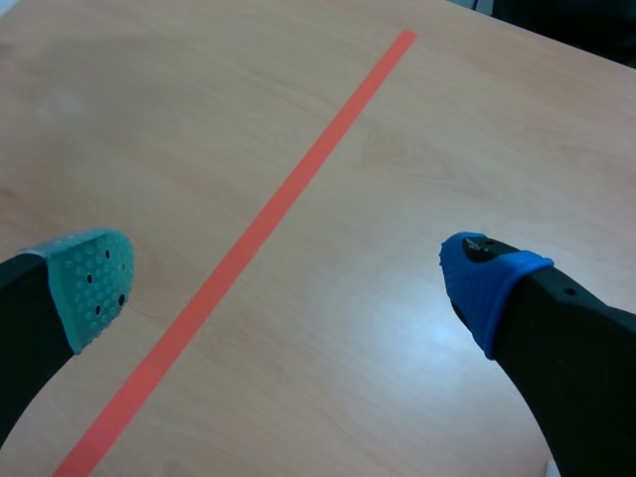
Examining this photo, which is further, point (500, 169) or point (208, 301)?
point (500, 169)

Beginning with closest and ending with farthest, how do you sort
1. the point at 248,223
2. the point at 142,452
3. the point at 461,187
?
the point at 142,452
the point at 248,223
the point at 461,187

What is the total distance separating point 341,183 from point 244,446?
236 millimetres

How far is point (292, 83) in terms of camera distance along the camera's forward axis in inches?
17.06

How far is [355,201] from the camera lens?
36.8 centimetres

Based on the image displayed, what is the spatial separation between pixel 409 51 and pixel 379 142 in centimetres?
15.6

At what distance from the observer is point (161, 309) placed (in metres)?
0.307

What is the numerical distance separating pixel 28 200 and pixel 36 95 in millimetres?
133

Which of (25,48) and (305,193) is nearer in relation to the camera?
(305,193)

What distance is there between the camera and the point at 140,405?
0.274 metres

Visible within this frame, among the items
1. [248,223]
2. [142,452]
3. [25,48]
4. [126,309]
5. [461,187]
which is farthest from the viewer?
[25,48]

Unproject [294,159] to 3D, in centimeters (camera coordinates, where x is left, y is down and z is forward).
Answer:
(2.9, -7.6, 38.5)

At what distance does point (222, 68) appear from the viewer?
0.437 metres

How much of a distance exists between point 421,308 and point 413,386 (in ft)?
0.205

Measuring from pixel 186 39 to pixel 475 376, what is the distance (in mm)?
470

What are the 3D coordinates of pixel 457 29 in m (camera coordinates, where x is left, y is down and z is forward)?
(-0.174, -0.270, 0.501)

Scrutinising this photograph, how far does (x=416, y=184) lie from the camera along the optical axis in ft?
1.252

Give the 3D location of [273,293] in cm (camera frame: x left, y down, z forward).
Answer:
(4.1, 4.7, 32.0)

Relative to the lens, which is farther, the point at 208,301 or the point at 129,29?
the point at 129,29

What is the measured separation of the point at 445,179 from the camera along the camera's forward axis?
0.387m

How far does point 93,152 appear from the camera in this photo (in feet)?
1.221

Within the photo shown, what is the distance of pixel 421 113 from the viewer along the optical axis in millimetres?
426
